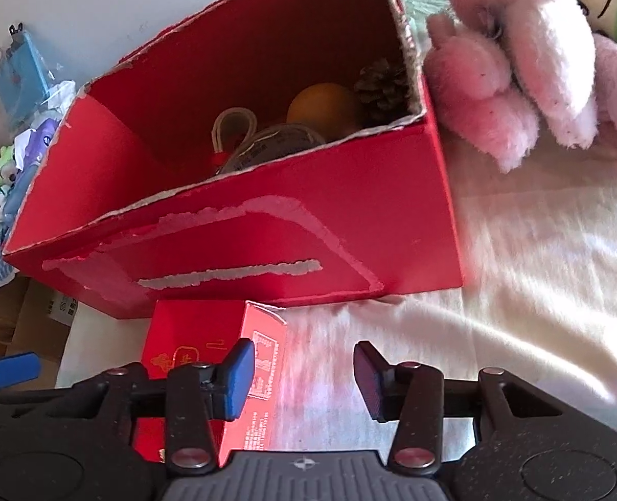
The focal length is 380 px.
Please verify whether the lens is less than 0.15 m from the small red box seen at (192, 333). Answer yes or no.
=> no
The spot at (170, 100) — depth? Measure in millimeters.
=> Roughly 323 mm.
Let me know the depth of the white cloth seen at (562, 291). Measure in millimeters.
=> About 176 mm.
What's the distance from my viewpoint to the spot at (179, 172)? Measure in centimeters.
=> The depth is 38.5 cm.
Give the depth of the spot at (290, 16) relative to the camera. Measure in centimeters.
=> About 24.7 cm from the camera.
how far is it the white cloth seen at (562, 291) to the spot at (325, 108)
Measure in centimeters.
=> I get 19.0 cm.
